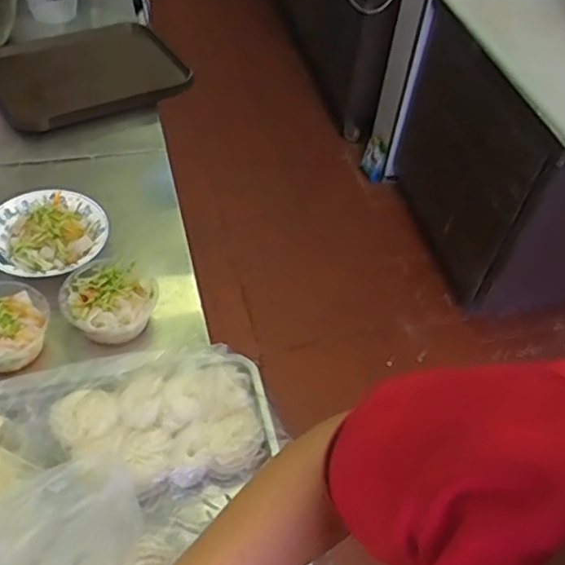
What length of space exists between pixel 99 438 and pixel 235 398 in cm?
18.0

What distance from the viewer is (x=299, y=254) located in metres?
2.443

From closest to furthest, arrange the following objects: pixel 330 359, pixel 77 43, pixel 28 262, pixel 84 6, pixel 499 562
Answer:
pixel 499 562, pixel 28 262, pixel 77 43, pixel 84 6, pixel 330 359

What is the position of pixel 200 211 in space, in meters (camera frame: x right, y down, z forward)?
(-0.307, -0.267, 2.312)

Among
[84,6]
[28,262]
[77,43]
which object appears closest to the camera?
[28,262]

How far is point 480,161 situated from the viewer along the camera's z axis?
168.0 cm

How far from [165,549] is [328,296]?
5.780ft

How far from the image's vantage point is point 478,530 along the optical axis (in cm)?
25.4

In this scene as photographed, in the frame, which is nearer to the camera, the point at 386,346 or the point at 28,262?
the point at 28,262

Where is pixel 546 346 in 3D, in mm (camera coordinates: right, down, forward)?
(877, 211, 2006)

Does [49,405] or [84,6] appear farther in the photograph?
[84,6]

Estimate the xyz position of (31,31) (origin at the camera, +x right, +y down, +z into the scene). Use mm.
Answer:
(-598, -598, 1476)

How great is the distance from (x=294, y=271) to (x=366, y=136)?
0.644 metres

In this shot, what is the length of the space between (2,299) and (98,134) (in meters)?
0.541

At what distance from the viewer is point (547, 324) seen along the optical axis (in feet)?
6.649

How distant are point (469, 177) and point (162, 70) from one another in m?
0.939

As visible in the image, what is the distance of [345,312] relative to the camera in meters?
2.411

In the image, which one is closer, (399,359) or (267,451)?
(267,451)

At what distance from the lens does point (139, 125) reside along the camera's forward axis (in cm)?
131.8

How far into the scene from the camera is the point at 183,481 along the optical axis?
0.771 meters

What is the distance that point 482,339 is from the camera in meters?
2.044

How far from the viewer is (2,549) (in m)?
0.657

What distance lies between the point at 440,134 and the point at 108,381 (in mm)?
1134
